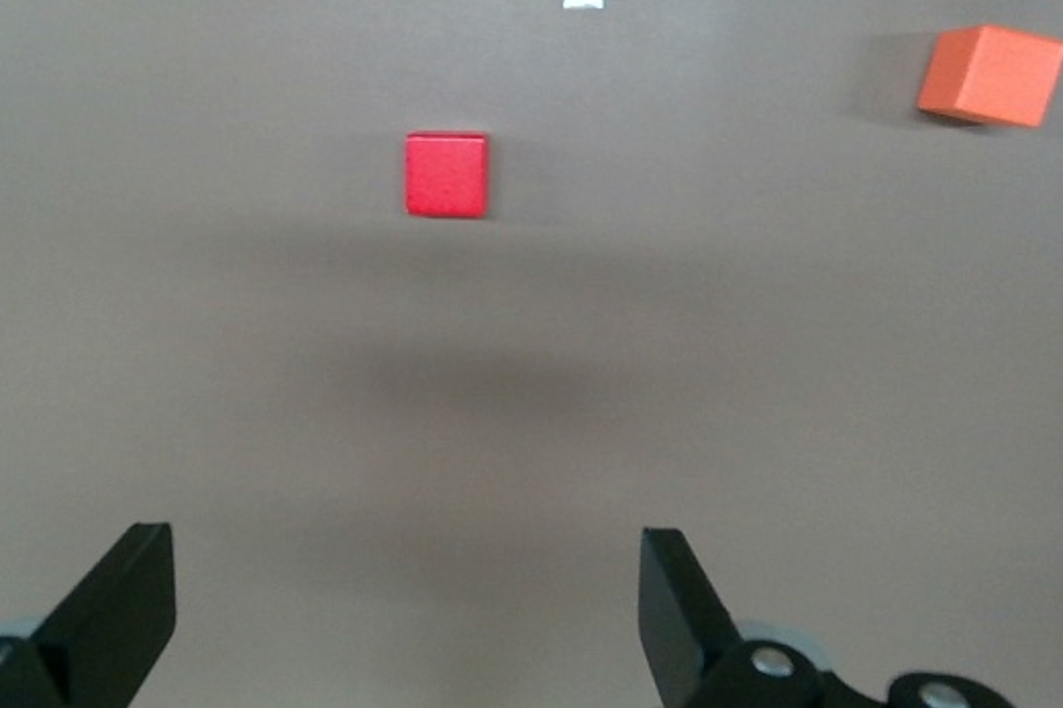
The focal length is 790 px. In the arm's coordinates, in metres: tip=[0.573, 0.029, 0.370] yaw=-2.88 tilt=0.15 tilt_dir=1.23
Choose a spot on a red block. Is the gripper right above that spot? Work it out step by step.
Red block: at (445, 160)
Spot straight below the gripper: (490, 222)
Gap right in the picture ≈ -0.024 m
Gap up in the picture ≈ 0.047 m
Picture right, in the arm's axes = (cos(yaw), sin(yaw)) = (cos(-2.88), sin(-2.88)) = (-0.966, -0.259)
Picture up, in the arm's axes = (-sin(yaw), cos(yaw)) = (0.259, -0.966)
Move = gap right · picture right + gap up · picture up = -0.024 · (-0.966, -0.259) + 0.047 · (0.259, -0.966) = (0.035, -0.039) m
Target = tip + move = (0.573, 0.029) + (0.035, -0.039) = (0.608, -0.010) m
Length of the move = √(0.035² + (-0.039)²) = 0.052 m
Lined up (within 0.02 m)? 0.052 ≥ 0.02, so no
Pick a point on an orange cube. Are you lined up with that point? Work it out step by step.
Orange cube: at (990, 74)
Spot straight below the gripper: (490, 222)
Gap right in the picture ≈ 0.286 m
Gap up in the picture ≈ 0.091 m
Picture right, in the arm's axes = (cos(yaw), sin(yaw)) = (cos(-2.88), sin(-2.88)) = (-0.966, -0.259)
Picture up, in the arm's axes = (-sin(yaw), cos(yaw)) = (0.259, -0.966)
Move = gap right · picture right + gap up · picture up = 0.286 · (-0.966, -0.259) + 0.091 · (0.259, -0.966) = (-0.253, -0.162) m
Target = tip + move = (0.573, 0.029) + (-0.253, -0.162) = (0.320, -0.133) m
Length of the move = √((-0.253)² + (-0.162)²) = 0.300 m
Lined up (within 0.02 m)? 0.300 ≥ 0.02, so no
